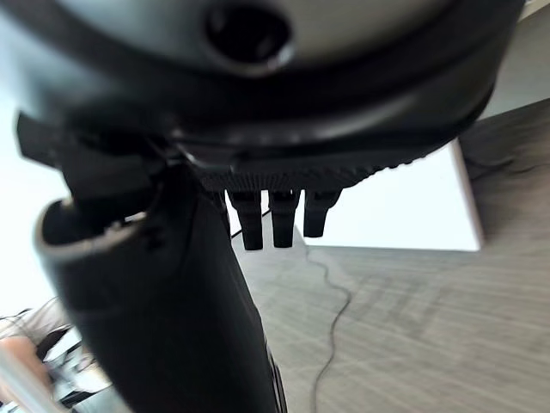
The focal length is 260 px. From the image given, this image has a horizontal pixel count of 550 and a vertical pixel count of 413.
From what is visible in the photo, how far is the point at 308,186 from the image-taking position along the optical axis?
75 mm

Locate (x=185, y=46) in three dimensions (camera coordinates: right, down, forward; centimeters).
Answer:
(-1.4, -2.7, 4.1)

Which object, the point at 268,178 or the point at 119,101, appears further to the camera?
the point at 268,178

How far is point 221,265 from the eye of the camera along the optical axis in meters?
0.060

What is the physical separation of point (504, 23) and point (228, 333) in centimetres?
8.2

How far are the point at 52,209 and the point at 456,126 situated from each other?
0.277 ft

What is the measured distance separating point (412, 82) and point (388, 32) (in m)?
0.010

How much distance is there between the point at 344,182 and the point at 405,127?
0.025 meters

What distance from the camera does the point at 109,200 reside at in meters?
0.051

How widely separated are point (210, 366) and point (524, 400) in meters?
0.389

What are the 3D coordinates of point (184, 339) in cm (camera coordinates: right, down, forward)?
(-2.0, 2.7, 5.7)

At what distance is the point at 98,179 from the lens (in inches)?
1.90

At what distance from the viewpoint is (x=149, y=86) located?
4.2cm

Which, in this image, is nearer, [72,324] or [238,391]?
[72,324]

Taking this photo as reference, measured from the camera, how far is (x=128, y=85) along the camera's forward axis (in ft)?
0.135

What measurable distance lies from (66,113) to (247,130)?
0.101ft

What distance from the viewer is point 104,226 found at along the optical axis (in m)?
0.052

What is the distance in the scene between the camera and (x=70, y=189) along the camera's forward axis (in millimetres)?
50

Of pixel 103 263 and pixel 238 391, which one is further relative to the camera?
pixel 238 391

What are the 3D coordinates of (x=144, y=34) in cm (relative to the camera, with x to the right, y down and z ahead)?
(-2.0, -2.8, 4.0)

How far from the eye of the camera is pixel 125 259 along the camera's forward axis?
48 millimetres
